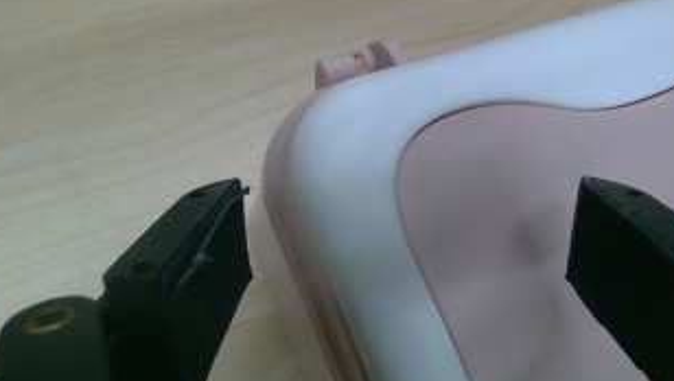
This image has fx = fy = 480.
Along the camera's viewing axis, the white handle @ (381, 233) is 10.0 cm out.
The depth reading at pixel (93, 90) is 23.8 cm.
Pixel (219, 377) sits 23.0 cm from the camera.
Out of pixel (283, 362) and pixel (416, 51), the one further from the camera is pixel (416, 51).
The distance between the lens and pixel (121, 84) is 24.2 cm.
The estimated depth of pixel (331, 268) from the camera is 10.0 cm.
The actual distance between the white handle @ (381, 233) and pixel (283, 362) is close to 16.2 cm.
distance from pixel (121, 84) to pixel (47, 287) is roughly 10.1 cm
